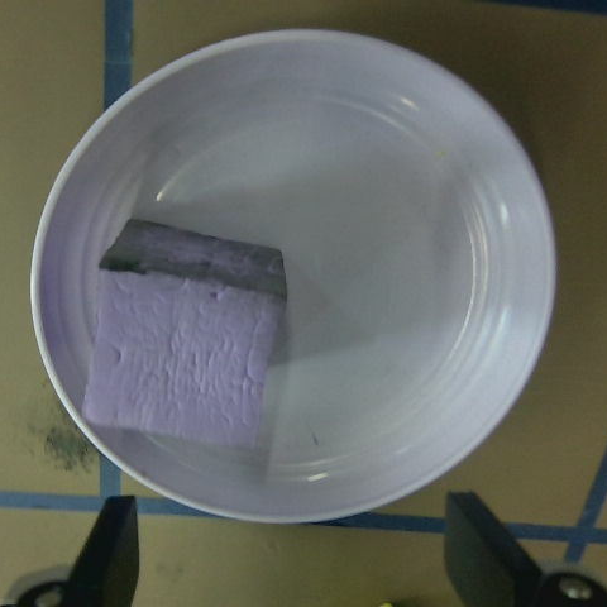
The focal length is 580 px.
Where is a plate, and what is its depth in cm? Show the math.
Location: (333, 148)
Opposite edges: (32, 276), (554, 276)
Size in the image = 554 - 32 = 522 px
True size: about 19.6 cm
Depth = focal length * true size / size in the image = 580 * 19.6 / 522 = 21.8 cm
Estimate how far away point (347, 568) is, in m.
0.304
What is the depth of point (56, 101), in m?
0.220
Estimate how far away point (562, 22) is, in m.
0.214
